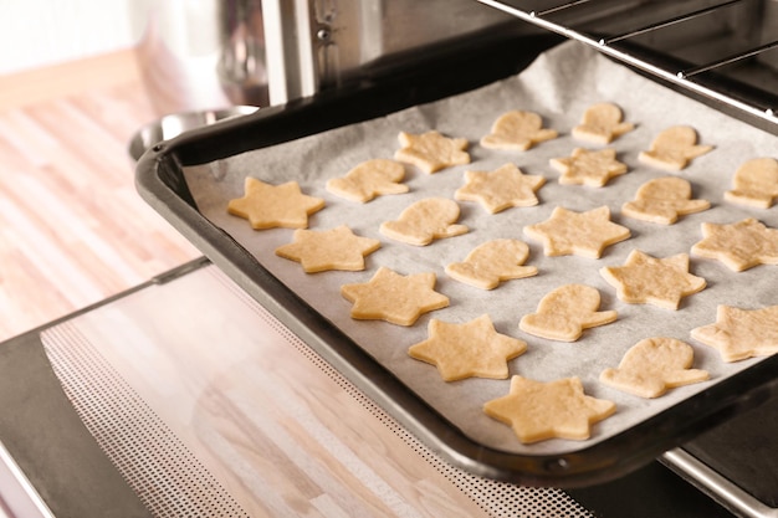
What's the straight distance from the point at x=629, y=303 over to the star-shaped cookie @ x=548, y=409?
4.4 in.
Give me the range from the camera to the point at x=629, y=303.
33.4 in.
Estimate the distance that separates the light brown dough @ x=654, y=368 and the point at x=773, y=257.
5.0 in.
How far from the camera would you say the light brown dough @ x=654, y=368 is?
30.9 in.
Quick one: depth of the star-shaped cookie @ x=548, y=409?
29.9 in.
